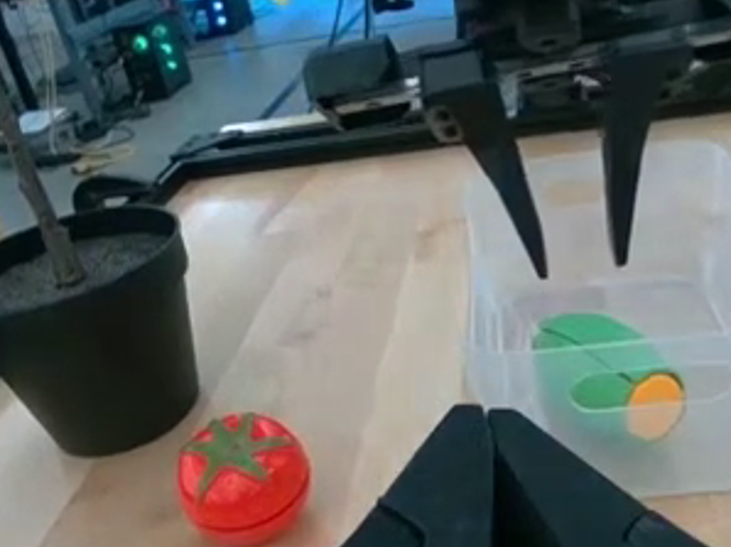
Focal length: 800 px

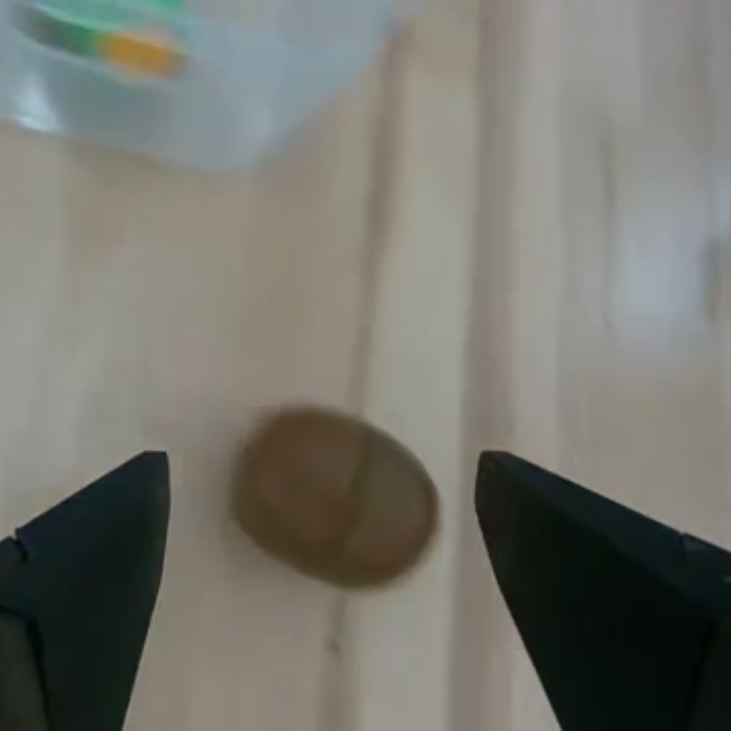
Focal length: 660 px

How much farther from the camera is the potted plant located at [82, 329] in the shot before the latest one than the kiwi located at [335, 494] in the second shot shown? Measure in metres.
0.170 metres

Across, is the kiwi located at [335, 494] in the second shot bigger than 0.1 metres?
No

